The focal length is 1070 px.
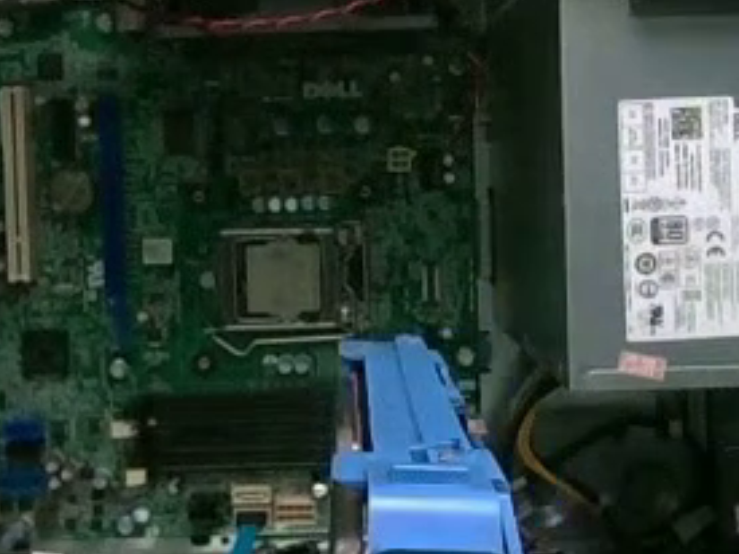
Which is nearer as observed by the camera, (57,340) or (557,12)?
(557,12)

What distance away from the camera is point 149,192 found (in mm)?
472

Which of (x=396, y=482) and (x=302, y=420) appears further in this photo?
(x=302, y=420)

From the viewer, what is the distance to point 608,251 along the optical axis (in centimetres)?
34.2

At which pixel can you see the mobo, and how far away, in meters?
[210,267], 0.476 meters

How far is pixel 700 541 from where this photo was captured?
0.500 metres

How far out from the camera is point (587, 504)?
50.5 cm

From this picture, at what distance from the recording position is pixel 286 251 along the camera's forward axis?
474 mm

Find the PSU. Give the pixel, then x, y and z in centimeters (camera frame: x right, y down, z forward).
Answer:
(689, 211), at (10.2, -2.1, 34.2)

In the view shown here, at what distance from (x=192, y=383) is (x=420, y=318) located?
0.107 meters

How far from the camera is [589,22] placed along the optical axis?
0.334 metres

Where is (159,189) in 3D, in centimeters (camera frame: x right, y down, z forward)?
(-9.4, -3.9, 47.2)

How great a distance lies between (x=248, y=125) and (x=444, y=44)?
95mm

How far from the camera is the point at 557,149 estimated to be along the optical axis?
34.7 centimetres

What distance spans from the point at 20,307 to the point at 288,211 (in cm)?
12.9

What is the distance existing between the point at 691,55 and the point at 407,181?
0.167 meters

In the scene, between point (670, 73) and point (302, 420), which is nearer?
point (670, 73)

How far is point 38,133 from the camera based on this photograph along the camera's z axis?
46.5cm

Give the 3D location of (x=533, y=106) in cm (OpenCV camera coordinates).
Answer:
(6.0, -6.2, 38.6)
